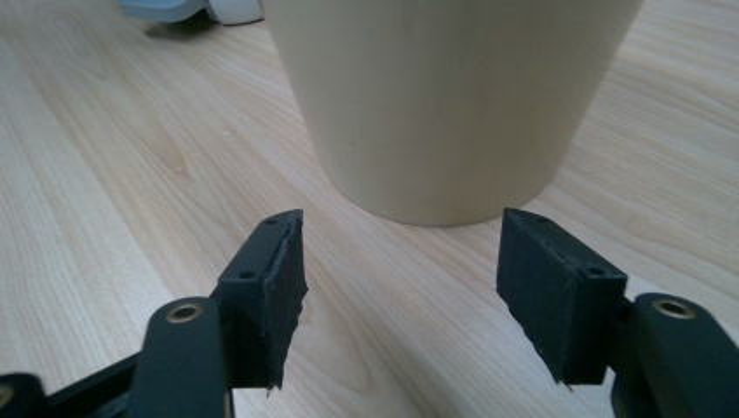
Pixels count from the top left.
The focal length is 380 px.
Input: Of the two, the spot at (473, 302) and the spot at (675, 309), which one is farther back?
Output: spot at (473, 302)
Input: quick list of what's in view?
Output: A beige tapered container, two black gripper fingers, a wood-grain surface, and part of a light blue and white object.
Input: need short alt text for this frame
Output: Open gripper facing a beige tapered container
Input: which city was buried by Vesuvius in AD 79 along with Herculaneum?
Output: Pompeii
Input: Which one is farther, camera-wise: the pot @ (454, 96) or the spot at (502, 321)?
Output: spot at (502, 321)
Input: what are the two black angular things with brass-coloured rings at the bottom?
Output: gripper fingers
